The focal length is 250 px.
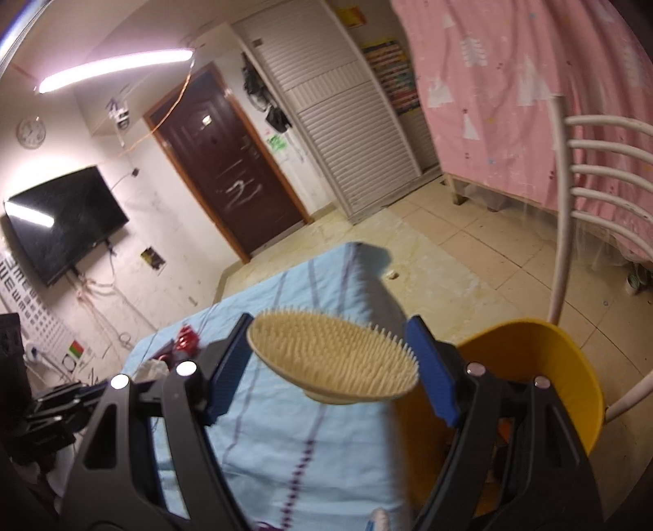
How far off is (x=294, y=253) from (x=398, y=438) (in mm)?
2181

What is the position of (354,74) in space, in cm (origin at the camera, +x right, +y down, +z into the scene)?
(18.0, -141.1, 155.6)

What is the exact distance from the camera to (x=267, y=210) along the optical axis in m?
2.547

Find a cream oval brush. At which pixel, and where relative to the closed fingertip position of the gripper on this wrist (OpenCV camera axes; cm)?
[333,358], offset (0.0, 0.4, -3.2)

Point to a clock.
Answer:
(31, 132)

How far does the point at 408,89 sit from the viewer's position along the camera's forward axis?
171.2cm

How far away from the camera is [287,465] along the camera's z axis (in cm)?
13.1

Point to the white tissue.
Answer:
(153, 370)

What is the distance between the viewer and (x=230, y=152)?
2212 mm

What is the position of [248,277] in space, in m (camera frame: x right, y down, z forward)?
(-0.800, 0.198, 2.368)

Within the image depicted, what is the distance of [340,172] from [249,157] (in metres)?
1.017

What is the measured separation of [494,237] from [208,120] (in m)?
2.598

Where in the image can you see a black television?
(61, 221)

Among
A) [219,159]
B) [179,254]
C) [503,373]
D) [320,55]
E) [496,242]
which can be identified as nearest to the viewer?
[503,373]

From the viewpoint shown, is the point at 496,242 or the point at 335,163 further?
the point at 335,163

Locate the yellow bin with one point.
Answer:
[551,368]

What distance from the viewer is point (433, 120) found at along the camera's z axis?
1264mm

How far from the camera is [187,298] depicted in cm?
183.2

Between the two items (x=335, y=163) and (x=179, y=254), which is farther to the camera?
(x=179, y=254)

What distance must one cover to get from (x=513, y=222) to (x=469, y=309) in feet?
2.148

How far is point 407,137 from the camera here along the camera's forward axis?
1897mm

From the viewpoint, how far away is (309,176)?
245.0 cm
